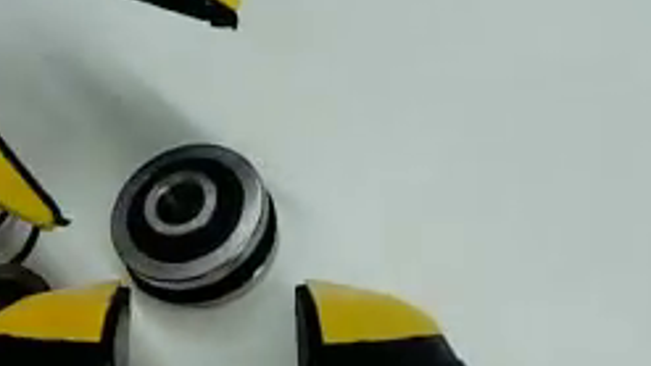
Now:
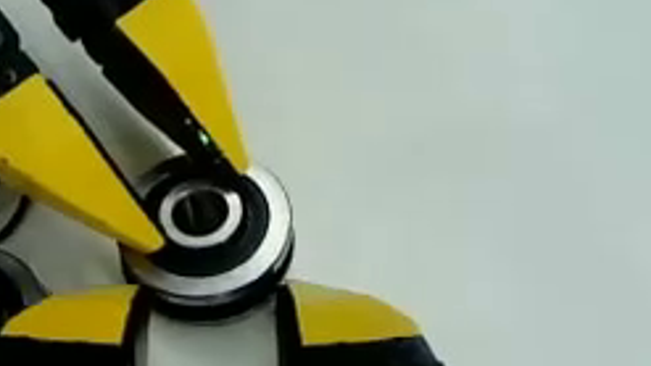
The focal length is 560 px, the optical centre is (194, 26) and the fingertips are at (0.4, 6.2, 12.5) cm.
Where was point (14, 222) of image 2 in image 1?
[31, 241]
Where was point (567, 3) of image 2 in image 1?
out of view
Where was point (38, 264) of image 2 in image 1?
[50, 273]
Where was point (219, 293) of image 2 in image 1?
[199, 275]
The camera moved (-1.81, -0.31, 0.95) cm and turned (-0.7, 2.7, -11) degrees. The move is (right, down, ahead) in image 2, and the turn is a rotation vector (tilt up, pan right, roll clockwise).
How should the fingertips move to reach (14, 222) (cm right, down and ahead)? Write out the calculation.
Match in image 1: (31, 241)
Lens distortion: too large to triangulate
Depth ≈ 14.9 cm
Right of the camera ≈ -5.2 cm
Down from the camera ≈ 5.7 cm
From the fingertips = (right, down, depth) - fingertips = (-5.2, 5.7, 14.9) - (0.4, 6.2, 12.5) = (-5.6, -0.5, 2.4) cm
Between the fingers? no
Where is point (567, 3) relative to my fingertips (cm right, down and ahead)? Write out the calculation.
Match in image 1: out of view, so can't triangulate
Depth ≈ 18.6 cm
Right of the camera ≈ 14.8 cm
Down from the camera ≈ -0.9 cm
From the fingertips = (right, down, depth) - fingertips = (14.8, -0.9, 18.6) - (0.4, 6.2, 12.5) = (14.4, -7.1, 6.1) cm
Between the fingers? no
